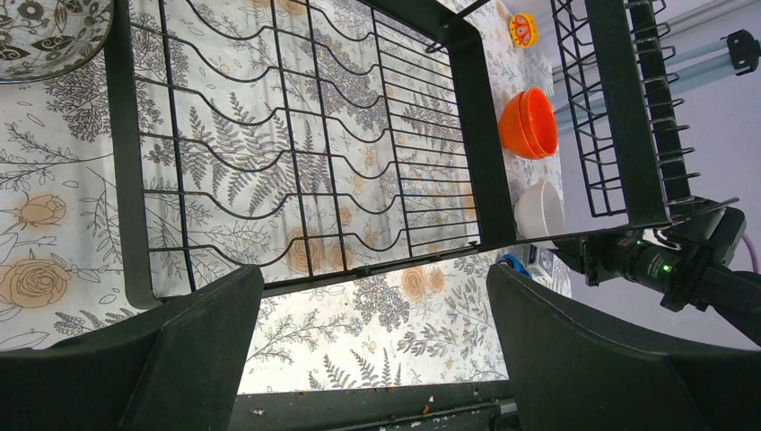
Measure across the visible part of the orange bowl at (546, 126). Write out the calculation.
Real size ≈ 11.1 cm
Edge pixels: (529, 88), (548, 155)
Size in pixels = √((548 - 529)² + (155 - 88)²) = 70 px
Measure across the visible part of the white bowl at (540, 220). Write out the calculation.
Real size ≈ 8.2 cm
Edge pixels: (533, 185), (542, 237)
Size in pixels = √((542 - 533)² + (237 - 185)²) = 53 px
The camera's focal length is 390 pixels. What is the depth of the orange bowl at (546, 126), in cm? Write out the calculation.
Depth = focal length · real size / size in pixels = 390 · 11.1 / 70 = 61.8 cm
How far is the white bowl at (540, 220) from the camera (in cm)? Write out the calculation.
Depth = focal length · real size / size in pixels = 390 · 8.2 / 53 = 60.3 cm
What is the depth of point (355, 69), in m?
0.416
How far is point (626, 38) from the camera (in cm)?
20.5
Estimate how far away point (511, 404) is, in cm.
52.9
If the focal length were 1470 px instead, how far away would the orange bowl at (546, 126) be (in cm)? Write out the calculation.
Depth = focal length · real size / size in pixels = 1470 · 11.1 / 70 = 233.1 cm
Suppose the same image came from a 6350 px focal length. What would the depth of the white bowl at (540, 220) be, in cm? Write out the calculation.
Depth = focal length · real size / size in pixels = 6350 · 8.2 / 53 = 982.5 cm
